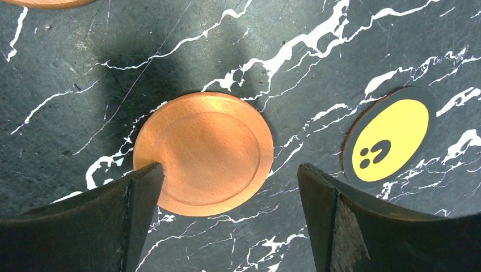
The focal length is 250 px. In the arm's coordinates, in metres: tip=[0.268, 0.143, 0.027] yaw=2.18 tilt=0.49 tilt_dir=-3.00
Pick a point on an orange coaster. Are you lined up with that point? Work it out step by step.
Orange coaster: pixel (204, 135)
Going straight down, the gripper lands at: (225, 159)
Error right in the image ≈ -0.012 m
Error up in the image ≈ 0.018 m
Image right, in the arm's axes = (cos(yaw), sin(yaw)) = (cos(2.18), sin(2.18)) = (-0.572, 0.820)
Image up, in the arm's axes = (-sin(yaw), cos(yaw)) = (-0.820, -0.572)
Move = error right × image right + error up × image up = -0.012 × (-0.572, 0.820) + 0.018 × (-0.820, -0.572) = (-0.008, -0.020) m
New position = tip + move = (0.268, 0.143) + (-0.008, -0.020) = (0.260, 0.123) m
Distance to move = √((-0.008)² + (-0.020)²) = 0.022 m
Lined up (within 0.02 m)? 0.022 ≥ 0.02, so no
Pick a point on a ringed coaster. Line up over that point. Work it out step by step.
Ringed coaster: pixel (389, 132)
Going straight down, the gripper lands at: (225, 159)
Error right in the image ≈ 0.135 m
Error up in the image ≈ 0.001 m
Image right, in the arm's axes = (cos(yaw), sin(yaw)) = (cos(2.18), sin(2.18)) = (-0.572, 0.820)
Image up, in the arm's axes = (-sin(yaw), cos(yaw)) = (-0.820, -0.572)
Move = error right × image right + error up × image up = 0.135 × (-0.572, 0.820) + 0.001 × (-0.820, -0.572) = (-0.078, 0.110) m
New position = tip + move = (0.268, 0.143) + (-0.078, 0.110) = (0.190, 0.253) m
Distance to move = √((-0.078)² + 0.110²) = 0.135 m
Lined up before the move (within 0.02 m)? 0.135 ≥ 0.02, so no
